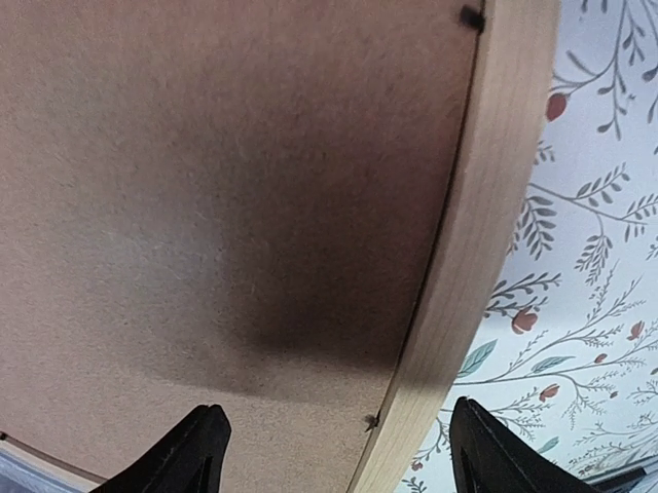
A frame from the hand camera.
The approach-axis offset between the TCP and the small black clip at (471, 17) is 1.7cm.
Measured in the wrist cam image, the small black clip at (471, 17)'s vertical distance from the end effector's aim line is 10.7cm up.
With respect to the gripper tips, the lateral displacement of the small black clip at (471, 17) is 3.0cm to the right.
